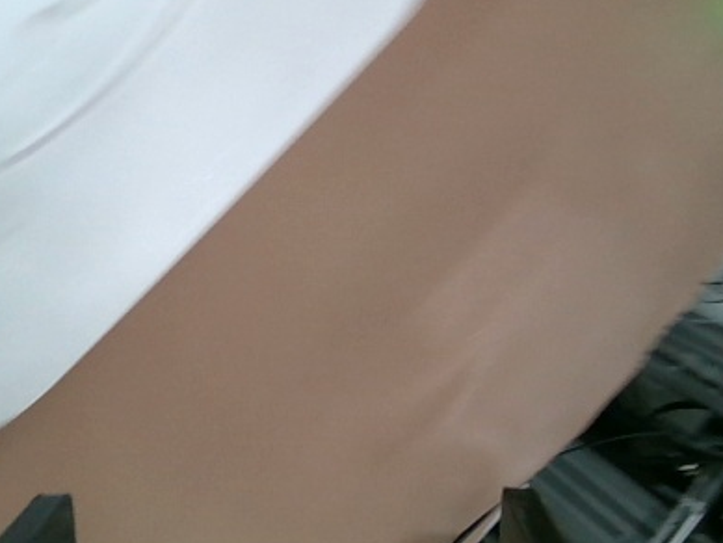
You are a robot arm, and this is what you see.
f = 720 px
From the spot at (326,357), how far is the spot at (584,123) in mm? Just the number.
Answer:
303
Measure the straight-line distance from the spot at (235,372) to the spot at (638,144). Report lengths in mm. Just the number.
Answer:
433
How far is the spot at (197,497) from the spot at (381,216) in mm? Just the number.
Answer:
253
Estimate depth: the spot at (584,123). Report lengths in mm. Just the number.
Answer:
629
checking depth order, the spot at (326,357) or the spot at (95,285) nearer the camera?
Answer:
spot at (95,285)
Which is closer: the spot at (638,144), the spot at (381,216)?
Answer:
spot at (381,216)
